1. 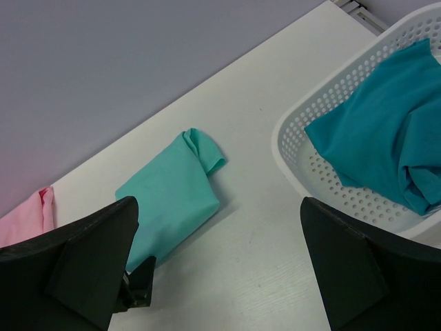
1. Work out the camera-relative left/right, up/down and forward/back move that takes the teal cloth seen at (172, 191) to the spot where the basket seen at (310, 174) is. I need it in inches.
Right: 9.4 inches / up: 1.4 inches / back: 2.4 inches
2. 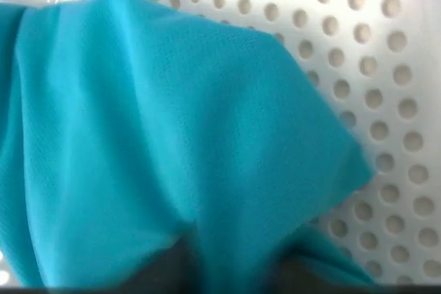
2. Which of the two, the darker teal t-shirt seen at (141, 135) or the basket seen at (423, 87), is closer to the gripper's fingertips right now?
The darker teal t-shirt
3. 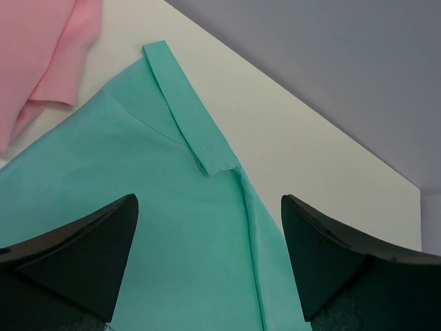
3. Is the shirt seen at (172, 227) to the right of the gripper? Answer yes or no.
No
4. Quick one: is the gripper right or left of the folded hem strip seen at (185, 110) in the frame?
Right
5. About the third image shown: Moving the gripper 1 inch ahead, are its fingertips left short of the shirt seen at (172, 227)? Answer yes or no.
Yes
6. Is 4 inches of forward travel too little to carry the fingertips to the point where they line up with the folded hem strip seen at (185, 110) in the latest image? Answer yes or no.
Yes
